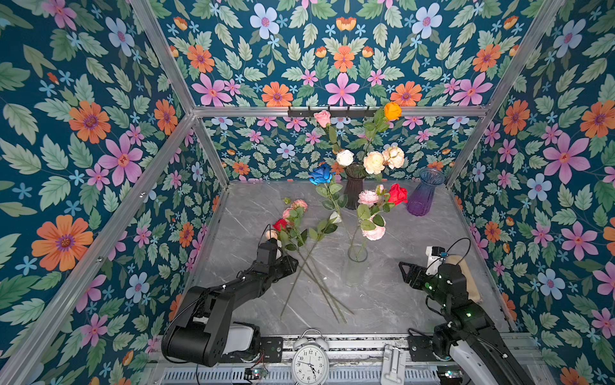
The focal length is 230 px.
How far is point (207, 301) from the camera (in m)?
0.48
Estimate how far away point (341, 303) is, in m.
0.85
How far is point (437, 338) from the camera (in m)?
0.67
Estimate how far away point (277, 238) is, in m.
0.98
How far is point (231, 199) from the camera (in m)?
1.17
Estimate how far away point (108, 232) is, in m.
0.58
